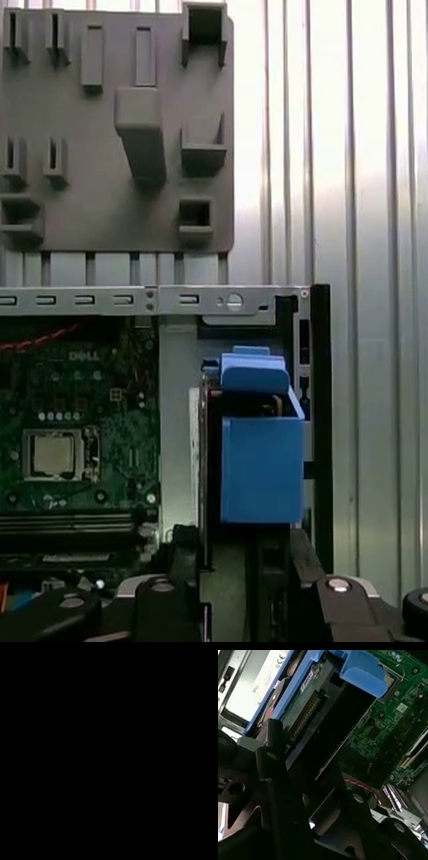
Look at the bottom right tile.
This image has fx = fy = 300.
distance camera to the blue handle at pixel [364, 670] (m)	0.124
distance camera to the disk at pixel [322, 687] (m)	0.133
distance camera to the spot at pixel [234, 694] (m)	0.298
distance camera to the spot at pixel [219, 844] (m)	0.074
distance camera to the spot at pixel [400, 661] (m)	0.443
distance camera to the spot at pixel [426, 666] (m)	0.450
